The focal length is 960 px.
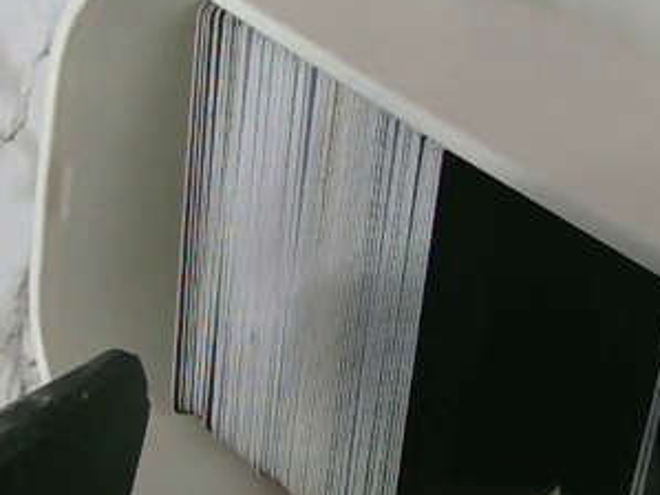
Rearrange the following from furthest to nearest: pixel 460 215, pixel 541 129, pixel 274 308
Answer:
pixel 274 308, pixel 460 215, pixel 541 129

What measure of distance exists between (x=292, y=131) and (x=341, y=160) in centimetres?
1.2

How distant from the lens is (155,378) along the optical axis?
19.9cm

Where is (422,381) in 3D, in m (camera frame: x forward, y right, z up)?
(0.153, 0.015, -0.021)

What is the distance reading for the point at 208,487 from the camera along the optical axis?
0.603ft

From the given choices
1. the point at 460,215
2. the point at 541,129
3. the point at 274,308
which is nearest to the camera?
the point at 541,129

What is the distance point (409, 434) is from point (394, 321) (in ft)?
0.064

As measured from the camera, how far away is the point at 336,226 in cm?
15.9

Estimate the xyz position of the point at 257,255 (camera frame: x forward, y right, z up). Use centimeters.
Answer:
(17.4, -1.2, -0.1)

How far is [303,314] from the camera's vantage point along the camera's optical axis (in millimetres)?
169

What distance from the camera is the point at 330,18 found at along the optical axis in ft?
0.438

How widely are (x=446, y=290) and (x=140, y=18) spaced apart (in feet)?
0.225

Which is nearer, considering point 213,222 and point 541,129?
point 541,129

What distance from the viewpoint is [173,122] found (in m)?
0.179

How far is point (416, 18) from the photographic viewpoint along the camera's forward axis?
0.148m

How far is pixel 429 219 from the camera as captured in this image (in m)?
0.141

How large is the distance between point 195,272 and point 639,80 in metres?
0.089

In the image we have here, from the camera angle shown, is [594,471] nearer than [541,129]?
No

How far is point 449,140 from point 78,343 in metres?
0.108

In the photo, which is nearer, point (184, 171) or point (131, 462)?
point (131, 462)

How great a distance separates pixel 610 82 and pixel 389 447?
0.226 feet

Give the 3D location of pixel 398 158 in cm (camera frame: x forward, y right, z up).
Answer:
(14.3, 1.1, 1.3)

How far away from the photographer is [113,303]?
0.190m
